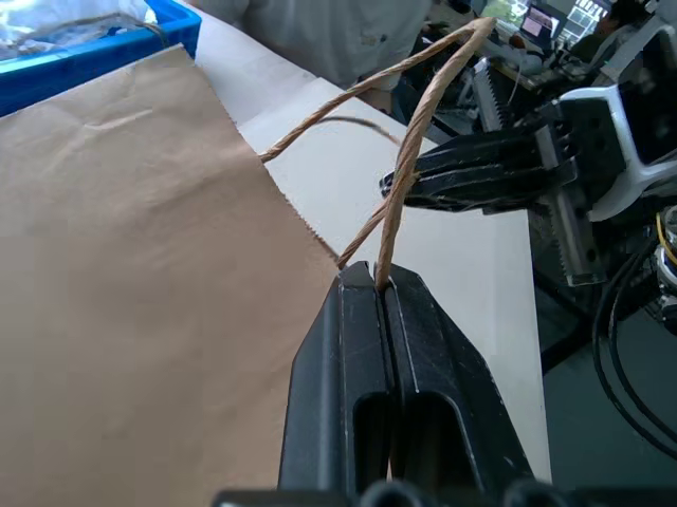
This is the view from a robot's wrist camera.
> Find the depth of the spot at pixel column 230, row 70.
52.8 cm
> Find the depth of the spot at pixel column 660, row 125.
17.3 cm
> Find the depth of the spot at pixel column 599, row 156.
17.7 cm
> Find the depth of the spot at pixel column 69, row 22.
32.7 cm
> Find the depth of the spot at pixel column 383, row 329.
6.9 cm
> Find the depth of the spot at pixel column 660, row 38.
16.8 cm
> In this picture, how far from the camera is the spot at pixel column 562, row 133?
17.4 cm
